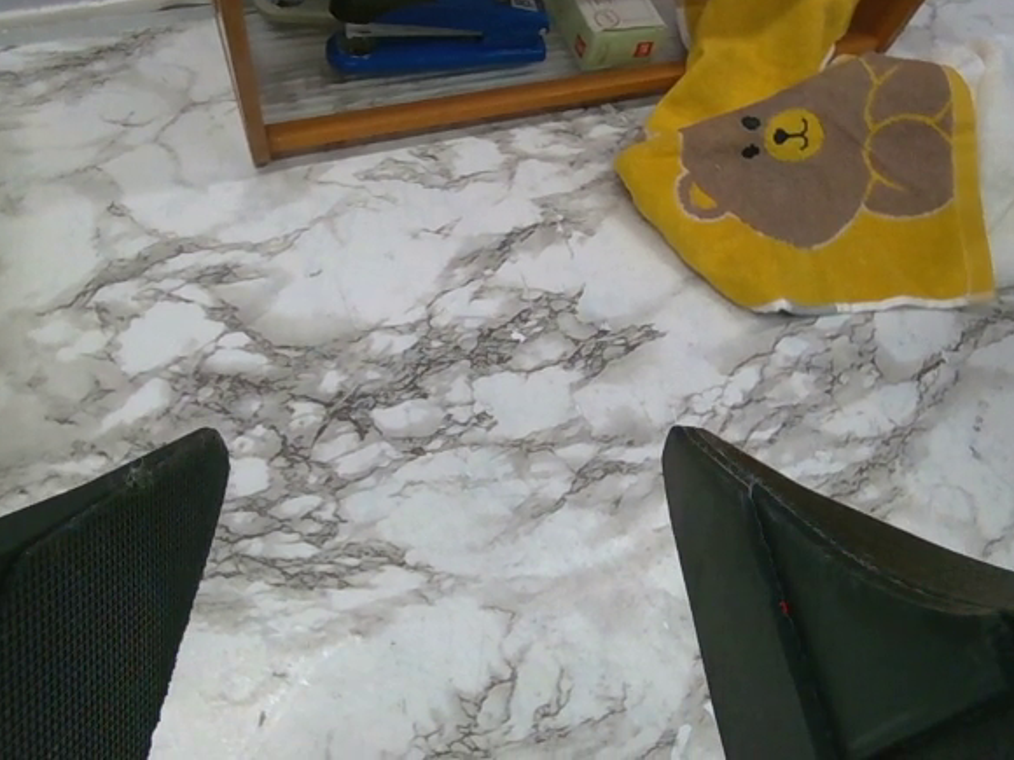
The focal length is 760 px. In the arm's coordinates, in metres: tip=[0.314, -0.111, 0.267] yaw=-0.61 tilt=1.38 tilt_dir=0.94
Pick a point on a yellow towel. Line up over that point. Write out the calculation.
Yellow towel: at (799, 173)
Going straight down, the gripper lands at: (398, 637)
Offset right in the picture ≈ 0.248 m
Offset up in the picture ≈ 0.286 m
Picture right, in the arm's axes = (cos(yaw), sin(yaw)) = (cos(-0.61), sin(-0.61)) = (0.820, -0.573)
Picture up, in the arm's axes = (-sin(yaw), cos(yaw)) = (0.573, 0.820)
Move = offset right × picture right + offset up × picture up = 0.248 × (0.820, -0.573) + 0.286 × (0.573, 0.820) = (0.367, 0.092) m
Goal = tip + move = (0.314, -0.111) + (0.367, 0.092) = (0.681, -0.019) m
Length of the move = √(0.367² + 0.092²) = 0.378 m
Lined up already (within 0.02 m)? 0.378 ≥ 0.02, so no
